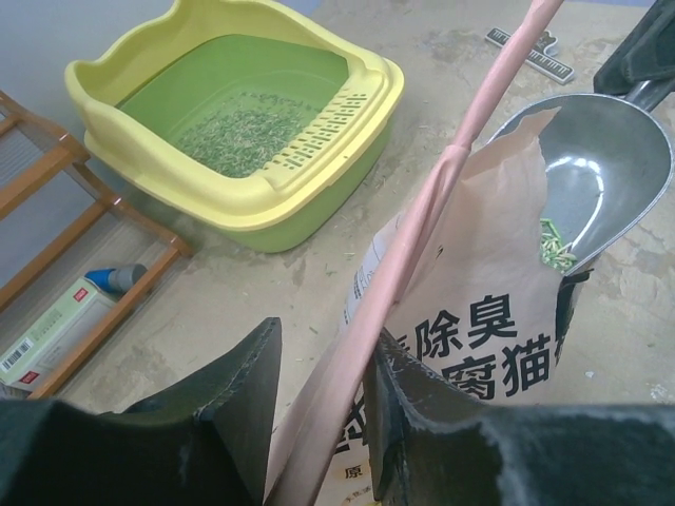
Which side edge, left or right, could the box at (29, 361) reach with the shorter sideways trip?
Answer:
left
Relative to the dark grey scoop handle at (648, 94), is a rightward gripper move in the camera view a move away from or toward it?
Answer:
toward
